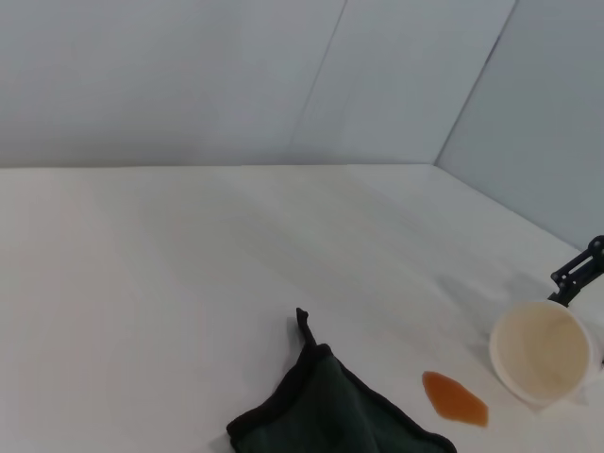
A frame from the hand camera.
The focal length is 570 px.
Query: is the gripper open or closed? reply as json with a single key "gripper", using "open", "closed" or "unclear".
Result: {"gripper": "unclear"}
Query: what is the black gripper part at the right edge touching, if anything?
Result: looks like the rim of a whitish cup
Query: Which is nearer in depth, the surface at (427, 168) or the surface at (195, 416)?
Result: The surface at (195, 416).
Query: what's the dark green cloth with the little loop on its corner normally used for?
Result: it's normally used for wiping or drying things.
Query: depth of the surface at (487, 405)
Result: 39.7 cm.
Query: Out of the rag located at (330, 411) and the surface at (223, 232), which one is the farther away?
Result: The surface at (223, 232).
